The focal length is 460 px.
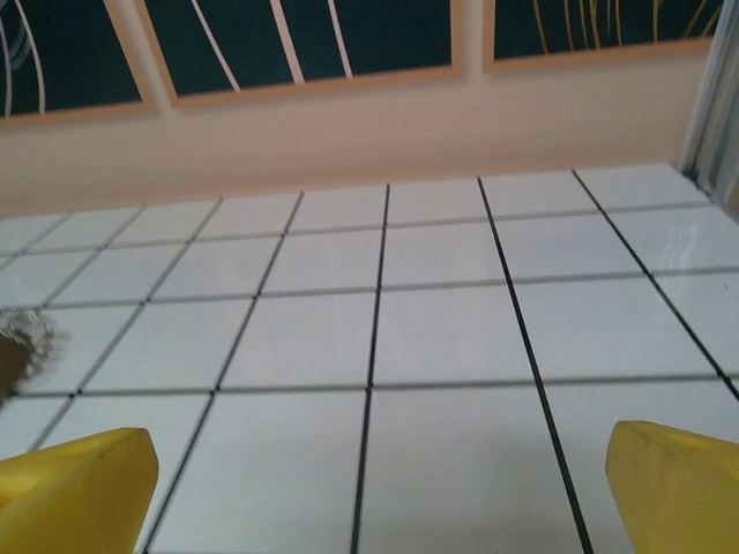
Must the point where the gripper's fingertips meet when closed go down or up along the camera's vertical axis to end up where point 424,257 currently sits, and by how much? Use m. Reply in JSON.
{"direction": "up", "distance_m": 0.055}

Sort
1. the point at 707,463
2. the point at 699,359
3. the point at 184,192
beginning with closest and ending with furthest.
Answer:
1. the point at 707,463
2. the point at 699,359
3. the point at 184,192

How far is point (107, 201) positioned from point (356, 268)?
0.402m

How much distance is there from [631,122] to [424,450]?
44.2cm

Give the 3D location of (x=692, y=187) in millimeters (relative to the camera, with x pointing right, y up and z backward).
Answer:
(307, 90, -429)

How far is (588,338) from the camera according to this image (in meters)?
0.288

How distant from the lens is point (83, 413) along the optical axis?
0.945 ft

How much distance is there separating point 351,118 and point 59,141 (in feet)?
1.195

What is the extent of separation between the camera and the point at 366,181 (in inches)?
21.23

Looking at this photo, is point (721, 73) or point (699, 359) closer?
point (699, 359)

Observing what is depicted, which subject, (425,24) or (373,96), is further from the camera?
(373,96)

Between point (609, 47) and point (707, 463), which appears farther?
point (609, 47)

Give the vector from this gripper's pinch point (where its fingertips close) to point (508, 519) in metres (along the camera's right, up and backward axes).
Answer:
(0.061, -0.073, -0.110)

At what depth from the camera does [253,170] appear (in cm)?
55.3

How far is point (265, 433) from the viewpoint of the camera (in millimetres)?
258

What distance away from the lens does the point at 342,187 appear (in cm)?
54.9

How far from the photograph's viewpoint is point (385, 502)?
0.712 feet

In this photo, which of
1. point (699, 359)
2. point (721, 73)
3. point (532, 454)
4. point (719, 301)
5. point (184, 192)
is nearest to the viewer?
point (532, 454)

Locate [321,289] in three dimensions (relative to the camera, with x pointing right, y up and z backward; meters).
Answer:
(-0.038, -0.006, -0.367)

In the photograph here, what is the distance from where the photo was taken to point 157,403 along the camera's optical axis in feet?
0.944

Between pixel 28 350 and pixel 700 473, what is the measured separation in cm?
42.1

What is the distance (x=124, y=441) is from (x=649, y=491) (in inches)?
3.71

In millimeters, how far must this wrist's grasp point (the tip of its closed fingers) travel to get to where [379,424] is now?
168

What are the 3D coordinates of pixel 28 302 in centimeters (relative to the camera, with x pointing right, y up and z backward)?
(-30.5, -1.9, -40.5)

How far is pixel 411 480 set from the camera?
225 millimetres

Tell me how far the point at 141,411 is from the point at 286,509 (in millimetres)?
124

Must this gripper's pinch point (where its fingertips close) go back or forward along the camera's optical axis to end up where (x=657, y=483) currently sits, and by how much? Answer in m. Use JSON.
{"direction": "back", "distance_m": 0.017}
